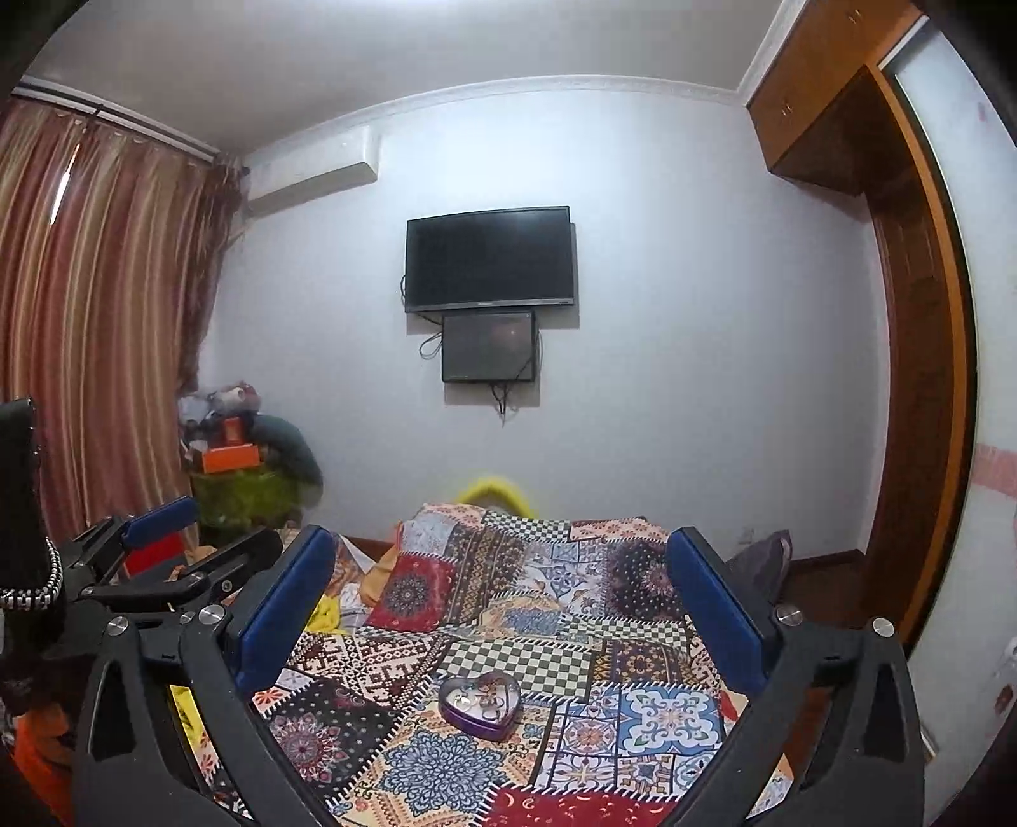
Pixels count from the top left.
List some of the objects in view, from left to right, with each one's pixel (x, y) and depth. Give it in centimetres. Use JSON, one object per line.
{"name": "orange box", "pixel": [231, 458], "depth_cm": 142.5}
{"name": "yellow cloth", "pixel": [325, 618], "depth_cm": 72.1}
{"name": "white air conditioner", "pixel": [349, 159], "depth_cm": 153.0}
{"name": "yellow cloth", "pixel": [373, 583], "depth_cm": 85.6}
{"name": "small black monitor", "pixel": [478, 346], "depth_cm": 158.1}
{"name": "purple heart-shaped tin", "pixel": [486, 706], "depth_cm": 37.6}
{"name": "black flat-screen television", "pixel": [510, 257], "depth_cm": 151.9}
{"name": "patchwork bedspread", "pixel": [626, 705], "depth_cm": 37.8}
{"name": "dark gray bag", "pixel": [765, 562], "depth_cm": 125.7}

